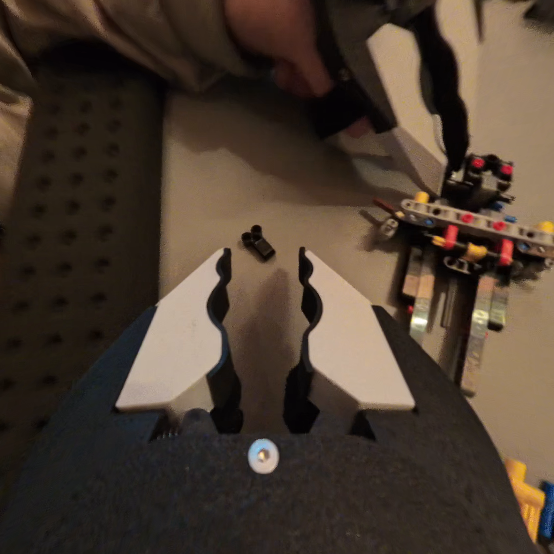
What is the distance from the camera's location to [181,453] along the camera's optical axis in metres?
0.049

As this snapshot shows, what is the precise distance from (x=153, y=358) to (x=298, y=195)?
15.0 centimetres

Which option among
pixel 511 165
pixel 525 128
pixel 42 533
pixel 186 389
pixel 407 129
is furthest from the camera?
pixel 525 128

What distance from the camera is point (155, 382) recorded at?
0.066 m

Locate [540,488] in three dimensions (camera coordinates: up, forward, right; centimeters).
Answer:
(-11.0, 13.8, 13.6)

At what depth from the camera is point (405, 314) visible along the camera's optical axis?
16.3 centimetres

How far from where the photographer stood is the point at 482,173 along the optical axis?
0.534 feet

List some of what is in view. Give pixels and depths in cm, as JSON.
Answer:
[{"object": "small black connector", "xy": [258, 245], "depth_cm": 16.9}]

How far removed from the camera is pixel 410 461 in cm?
4.9

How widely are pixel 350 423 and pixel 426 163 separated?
0.153m

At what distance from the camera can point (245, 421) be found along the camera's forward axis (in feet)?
0.481

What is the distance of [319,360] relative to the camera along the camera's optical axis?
7.4cm

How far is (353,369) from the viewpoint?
0.071 metres

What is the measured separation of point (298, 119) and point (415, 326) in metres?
0.176

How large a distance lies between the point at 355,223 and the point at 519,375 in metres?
0.130

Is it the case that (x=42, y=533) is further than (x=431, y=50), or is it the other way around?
(x=431, y=50)

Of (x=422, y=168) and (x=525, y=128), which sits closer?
(x=422, y=168)

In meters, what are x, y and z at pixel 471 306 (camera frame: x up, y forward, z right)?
(-0.018, 0.158, 0.116)
